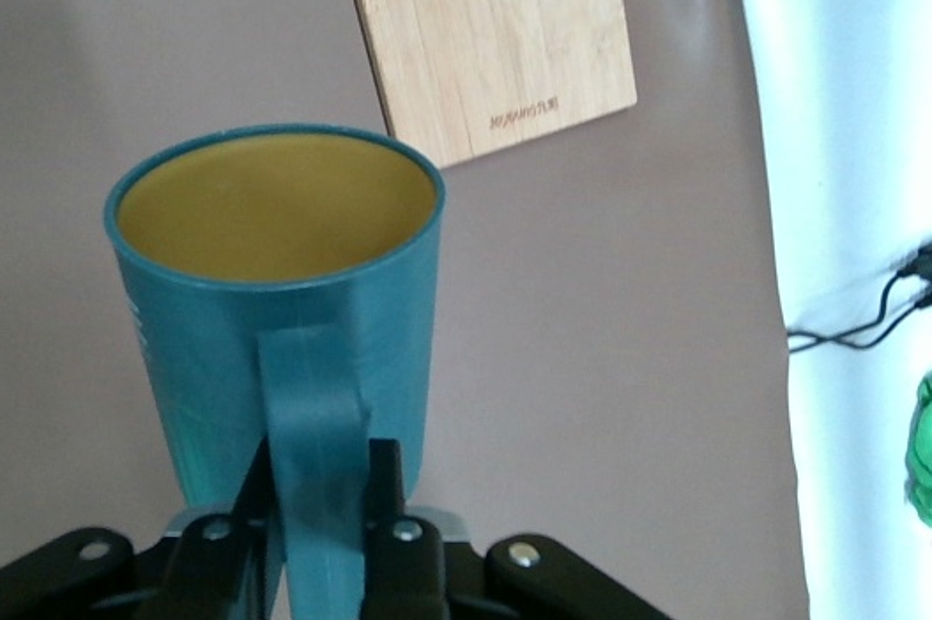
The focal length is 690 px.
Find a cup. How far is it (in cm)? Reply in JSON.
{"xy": [278, 246], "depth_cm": 19.1}
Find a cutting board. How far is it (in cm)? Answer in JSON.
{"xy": [497, 45], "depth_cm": 58.1}
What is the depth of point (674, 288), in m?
0.716
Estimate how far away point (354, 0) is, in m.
0.551
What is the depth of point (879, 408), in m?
0.870
